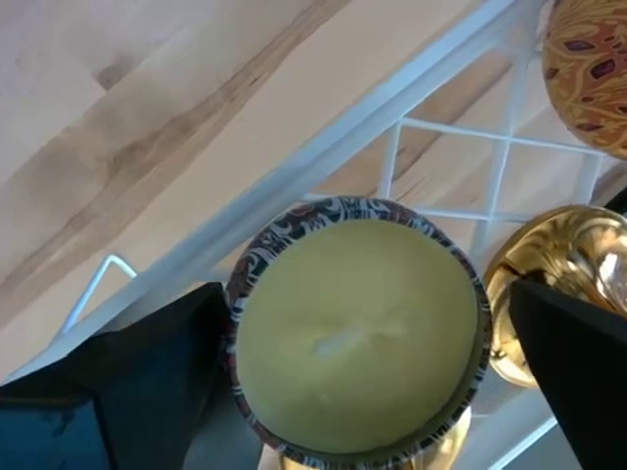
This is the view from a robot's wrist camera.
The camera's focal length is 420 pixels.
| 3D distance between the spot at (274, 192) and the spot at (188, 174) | 0.15 m |
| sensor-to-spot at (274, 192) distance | 0.11 m |
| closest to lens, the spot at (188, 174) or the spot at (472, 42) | the spot at (472, 42) |
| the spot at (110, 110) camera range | 0.23 m |
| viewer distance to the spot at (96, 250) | 0.25 m |
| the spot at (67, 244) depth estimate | 0.25 m |
